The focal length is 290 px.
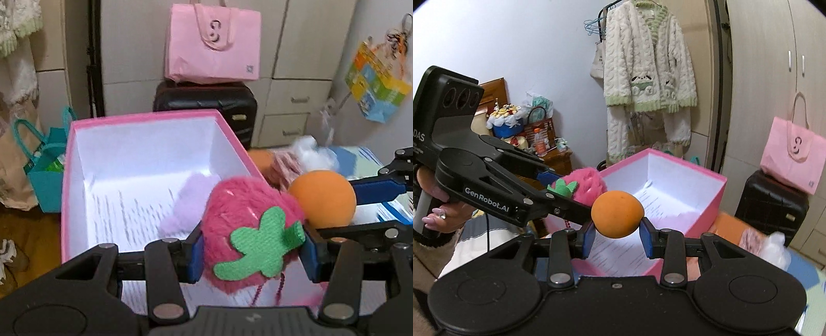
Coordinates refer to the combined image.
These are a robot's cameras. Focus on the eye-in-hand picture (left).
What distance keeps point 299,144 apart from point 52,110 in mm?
1100

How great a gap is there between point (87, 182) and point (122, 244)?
113mm

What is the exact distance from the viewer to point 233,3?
0.930 m

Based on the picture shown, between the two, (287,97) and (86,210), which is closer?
(86,210)

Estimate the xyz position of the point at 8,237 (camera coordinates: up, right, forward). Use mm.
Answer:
(-299, -873, 1015)

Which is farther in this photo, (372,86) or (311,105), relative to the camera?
(311,105)

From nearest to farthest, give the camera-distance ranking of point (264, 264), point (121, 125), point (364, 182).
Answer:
point (264, 264), point (364, 182), point (121, 125)

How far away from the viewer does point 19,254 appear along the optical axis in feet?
3.110

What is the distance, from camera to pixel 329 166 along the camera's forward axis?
16.41 inches

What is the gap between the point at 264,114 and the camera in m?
1.303

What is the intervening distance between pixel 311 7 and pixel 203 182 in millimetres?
987

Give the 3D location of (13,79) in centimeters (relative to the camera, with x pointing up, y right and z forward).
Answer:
(32.1, -75.6, 89.9)

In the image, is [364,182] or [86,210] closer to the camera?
[364,182]

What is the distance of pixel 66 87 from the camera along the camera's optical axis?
3.564ft

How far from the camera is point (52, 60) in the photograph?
3.279 ft

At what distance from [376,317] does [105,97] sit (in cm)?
113.3

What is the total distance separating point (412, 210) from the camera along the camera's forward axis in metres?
0.426

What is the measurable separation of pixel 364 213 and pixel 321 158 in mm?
112

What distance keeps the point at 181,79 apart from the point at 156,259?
920mm

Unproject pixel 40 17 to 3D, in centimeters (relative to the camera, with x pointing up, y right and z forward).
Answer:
(50.2, -59.8, 79.0)

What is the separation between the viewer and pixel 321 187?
0.500ft

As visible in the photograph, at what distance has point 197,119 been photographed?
39.7cm

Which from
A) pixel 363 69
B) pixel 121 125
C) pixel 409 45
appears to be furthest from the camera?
pixel 363 69
